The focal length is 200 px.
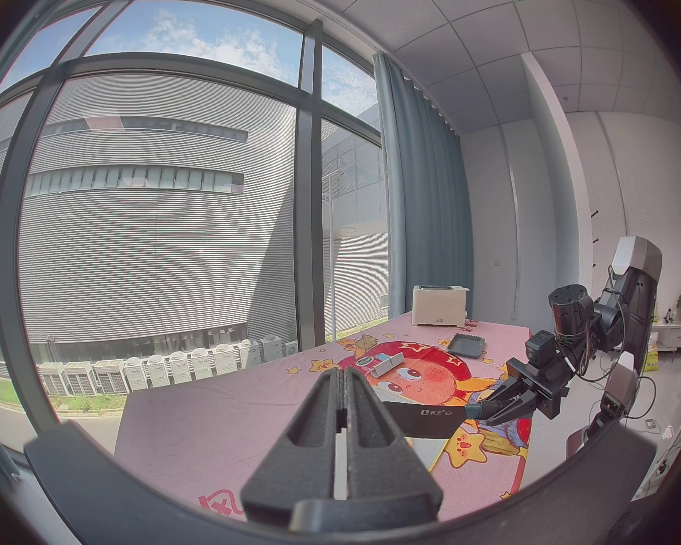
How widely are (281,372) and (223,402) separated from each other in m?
0.17

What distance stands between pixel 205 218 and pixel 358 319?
106.5 cm

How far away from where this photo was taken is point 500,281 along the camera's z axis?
220.9 cm

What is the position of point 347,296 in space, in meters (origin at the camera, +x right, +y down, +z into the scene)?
(0.042, 0.151, 1.232)

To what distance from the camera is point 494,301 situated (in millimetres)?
2279

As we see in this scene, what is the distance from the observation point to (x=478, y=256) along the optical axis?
240.7cm

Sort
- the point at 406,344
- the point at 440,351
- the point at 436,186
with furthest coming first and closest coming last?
the point at 436,186 → the point at 406,344 → the point at 440,351

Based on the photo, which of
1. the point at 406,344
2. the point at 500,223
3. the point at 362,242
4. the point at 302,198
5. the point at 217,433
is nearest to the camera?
the point at 217,433

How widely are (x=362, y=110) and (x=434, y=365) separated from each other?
1688mm

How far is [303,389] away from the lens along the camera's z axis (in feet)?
1.30

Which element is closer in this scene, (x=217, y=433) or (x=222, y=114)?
(x=217, y=433)

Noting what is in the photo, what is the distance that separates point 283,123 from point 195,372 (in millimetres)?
1321

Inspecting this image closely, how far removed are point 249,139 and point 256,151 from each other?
6.8 centimetres

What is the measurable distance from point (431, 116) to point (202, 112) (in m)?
2.16

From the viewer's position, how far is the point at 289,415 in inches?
12.26

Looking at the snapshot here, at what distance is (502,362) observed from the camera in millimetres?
428

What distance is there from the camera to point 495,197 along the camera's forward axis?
7.030 ft

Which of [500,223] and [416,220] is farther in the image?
[500,223]

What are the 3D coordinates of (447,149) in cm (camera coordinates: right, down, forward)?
(125.5, -142.5, 191.5)

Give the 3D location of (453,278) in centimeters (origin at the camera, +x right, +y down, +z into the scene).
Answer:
(118.5, 6.5, 192.6)

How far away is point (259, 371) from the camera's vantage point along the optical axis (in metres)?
0.46

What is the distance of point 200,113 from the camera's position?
61.8 centimetres
